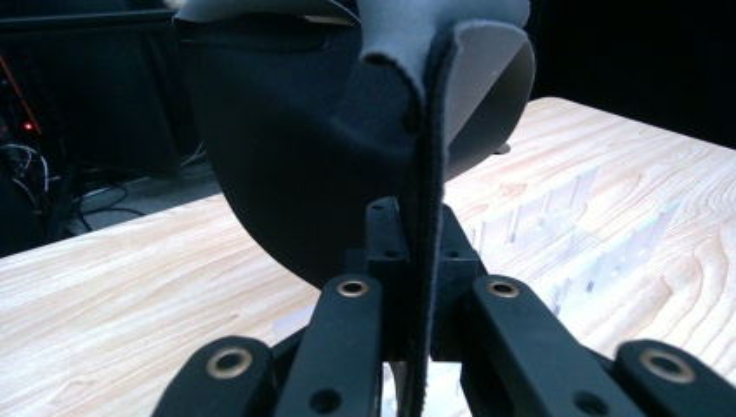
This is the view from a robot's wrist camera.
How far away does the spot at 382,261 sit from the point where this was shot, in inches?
The depth is 3.2 in.
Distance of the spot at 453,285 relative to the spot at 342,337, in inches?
My estimate is 1.2 in.
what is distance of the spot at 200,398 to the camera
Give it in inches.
2.0 in or so.
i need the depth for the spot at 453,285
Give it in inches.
It's 3.2 in away.
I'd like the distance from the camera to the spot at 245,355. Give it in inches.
Roughly 2.3 in.
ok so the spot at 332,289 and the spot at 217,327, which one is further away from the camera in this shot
Looks like the spot at 217,327.
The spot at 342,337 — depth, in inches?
Around 2.4 in.
